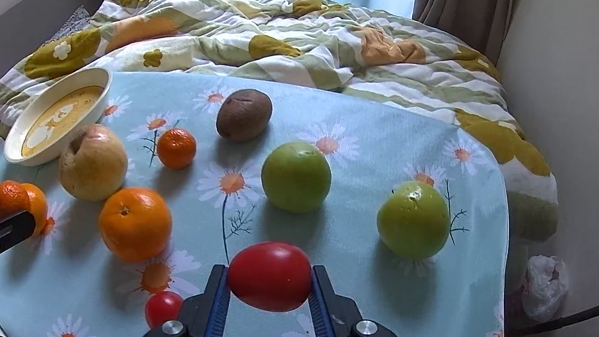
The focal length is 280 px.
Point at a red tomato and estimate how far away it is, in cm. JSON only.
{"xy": [269, 276], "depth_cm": 10.3}
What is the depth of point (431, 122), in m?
0.28
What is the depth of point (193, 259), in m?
0.21
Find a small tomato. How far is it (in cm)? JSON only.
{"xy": [164, 306], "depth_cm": 16.2}
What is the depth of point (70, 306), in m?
0.19
